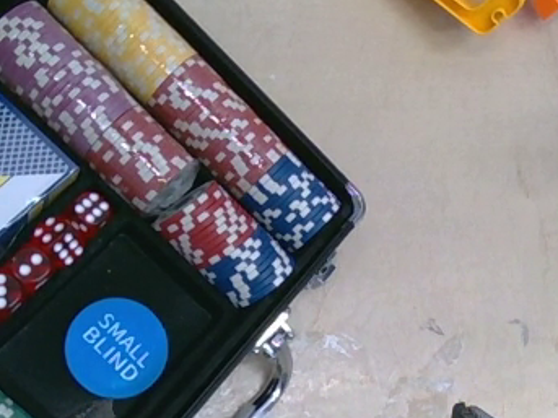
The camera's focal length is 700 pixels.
| grip width for the blue disc | 4.9 centimeters |
| the blue disc distance to camera | 34.5 centimeters |
